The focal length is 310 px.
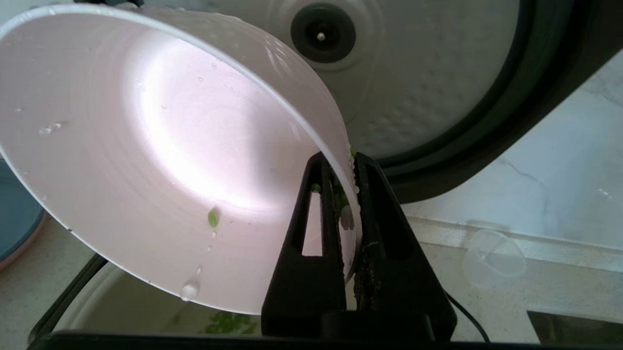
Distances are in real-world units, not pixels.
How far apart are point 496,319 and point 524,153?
0.801ft

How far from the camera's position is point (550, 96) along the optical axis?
16.3 centimetres

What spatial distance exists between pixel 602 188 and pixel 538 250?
5.37 inches

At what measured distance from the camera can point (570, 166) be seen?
0.445 m

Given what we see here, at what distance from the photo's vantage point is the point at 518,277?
0.516 metres

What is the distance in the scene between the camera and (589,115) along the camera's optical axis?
39.6 cm

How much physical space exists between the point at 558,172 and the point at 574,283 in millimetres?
222

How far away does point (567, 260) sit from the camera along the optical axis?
0.545m

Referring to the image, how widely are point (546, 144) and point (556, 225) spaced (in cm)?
17.6

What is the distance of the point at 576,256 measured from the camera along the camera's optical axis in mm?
543

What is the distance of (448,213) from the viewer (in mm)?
501

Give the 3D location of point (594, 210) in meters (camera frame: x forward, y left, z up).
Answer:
(0.492, -0.441, -0.056)

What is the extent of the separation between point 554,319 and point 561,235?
5.35 inches

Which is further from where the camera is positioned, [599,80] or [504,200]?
[504,200]

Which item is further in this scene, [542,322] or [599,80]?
[542,322]

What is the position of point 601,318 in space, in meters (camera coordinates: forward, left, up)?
(0.500, -0.458, -0.229)

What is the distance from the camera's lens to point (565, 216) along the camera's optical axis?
1.646ft

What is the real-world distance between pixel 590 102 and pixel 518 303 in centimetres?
30.8

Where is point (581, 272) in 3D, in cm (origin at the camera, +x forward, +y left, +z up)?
(54.4, -46.6, -17.1)

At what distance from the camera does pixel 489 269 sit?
1.687ft
